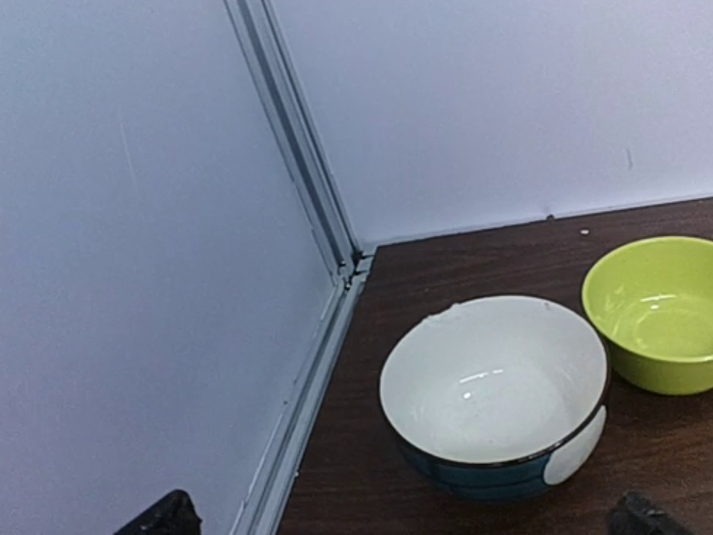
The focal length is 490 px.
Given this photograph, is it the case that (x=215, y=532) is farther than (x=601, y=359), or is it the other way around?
(x=215, y=532)

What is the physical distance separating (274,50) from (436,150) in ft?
0.606

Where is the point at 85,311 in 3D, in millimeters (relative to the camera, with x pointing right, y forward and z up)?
(-145, 235, -23)

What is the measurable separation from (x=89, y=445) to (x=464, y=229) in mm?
398

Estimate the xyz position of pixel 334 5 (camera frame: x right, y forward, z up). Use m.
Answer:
(-0.024, 0.413, 0.243)

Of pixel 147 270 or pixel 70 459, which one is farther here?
pixel 147 270

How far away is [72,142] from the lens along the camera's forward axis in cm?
23.7

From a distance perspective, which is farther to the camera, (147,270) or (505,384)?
(147,270)

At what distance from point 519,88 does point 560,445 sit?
0.342 meters

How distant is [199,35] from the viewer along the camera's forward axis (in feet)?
1.167

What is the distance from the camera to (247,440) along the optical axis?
1.127 feet

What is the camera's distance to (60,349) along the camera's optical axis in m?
0.216

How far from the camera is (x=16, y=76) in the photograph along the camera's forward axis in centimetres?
20.1

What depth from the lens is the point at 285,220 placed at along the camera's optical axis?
17.90 inches

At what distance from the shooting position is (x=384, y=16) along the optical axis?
409 mm

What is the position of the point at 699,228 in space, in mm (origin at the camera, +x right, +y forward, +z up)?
(292, 348, 35)

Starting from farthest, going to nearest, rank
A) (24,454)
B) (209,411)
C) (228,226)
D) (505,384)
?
(228,226), (209,411), (505,384), (24,454)

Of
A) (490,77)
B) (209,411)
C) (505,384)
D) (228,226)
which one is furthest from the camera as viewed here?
(490,77)

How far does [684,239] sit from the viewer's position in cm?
26.2

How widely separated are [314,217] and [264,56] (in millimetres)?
172

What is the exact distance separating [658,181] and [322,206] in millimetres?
345

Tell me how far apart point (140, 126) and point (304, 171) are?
0.212 m

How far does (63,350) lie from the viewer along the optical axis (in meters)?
0.217
